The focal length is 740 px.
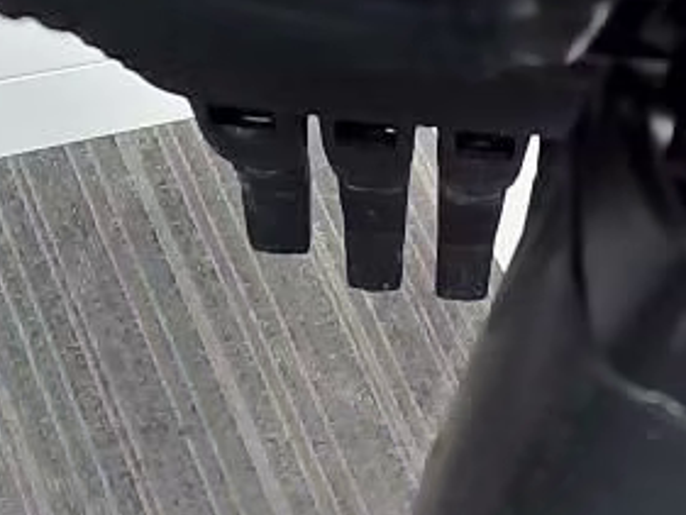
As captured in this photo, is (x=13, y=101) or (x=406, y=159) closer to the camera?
(x=406, y=159)

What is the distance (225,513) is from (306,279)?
0.216 meters

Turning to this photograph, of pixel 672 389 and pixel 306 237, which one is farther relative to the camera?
pixel 306 237

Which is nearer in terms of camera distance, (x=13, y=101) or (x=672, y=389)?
(x=672, y=389)

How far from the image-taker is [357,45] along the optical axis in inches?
2.50

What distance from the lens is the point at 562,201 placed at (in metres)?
0.058

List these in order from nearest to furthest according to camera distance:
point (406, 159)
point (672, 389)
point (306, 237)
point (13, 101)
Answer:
point (672, 389) → point (406, 159) → point (306, 237) → point (13, 101)

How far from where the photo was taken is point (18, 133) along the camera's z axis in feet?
2.336

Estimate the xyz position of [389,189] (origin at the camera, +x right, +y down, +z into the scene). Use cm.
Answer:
(0.8, -1.2, 12.7)

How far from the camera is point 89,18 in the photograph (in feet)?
0.223

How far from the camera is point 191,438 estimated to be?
0.644 m

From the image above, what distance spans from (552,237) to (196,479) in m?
0.615

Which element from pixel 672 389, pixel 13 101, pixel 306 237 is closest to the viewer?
pixel 672 389

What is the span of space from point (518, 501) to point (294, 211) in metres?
0.082

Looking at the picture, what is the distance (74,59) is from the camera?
0.653 meters

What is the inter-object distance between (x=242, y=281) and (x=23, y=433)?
0.206 m

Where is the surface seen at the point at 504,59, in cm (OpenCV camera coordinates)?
(1.3, -1.6, 6.0)

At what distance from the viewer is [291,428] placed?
651mm

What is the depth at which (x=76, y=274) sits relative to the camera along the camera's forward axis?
2.277 ft

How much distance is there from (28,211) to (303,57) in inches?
27.39

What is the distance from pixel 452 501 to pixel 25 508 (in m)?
0.615

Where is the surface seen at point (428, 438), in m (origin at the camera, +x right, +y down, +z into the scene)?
(0.076, 0.162, 0.652)

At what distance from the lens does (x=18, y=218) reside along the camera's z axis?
71.0 centimetres
